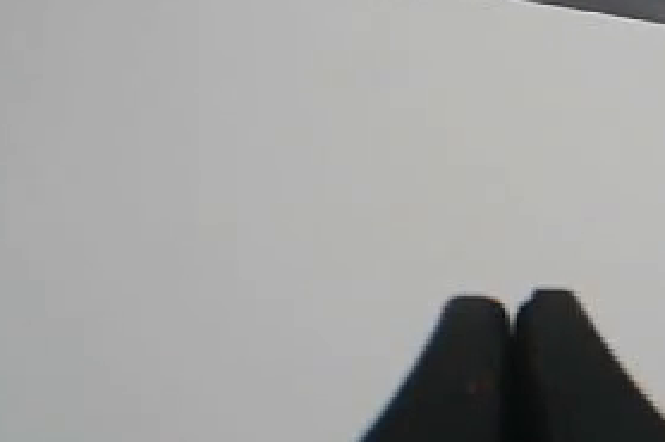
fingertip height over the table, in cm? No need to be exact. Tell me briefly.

I'd estimate 20 centimetres.

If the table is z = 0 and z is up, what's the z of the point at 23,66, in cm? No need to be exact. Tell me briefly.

It's 0 centimetres up.

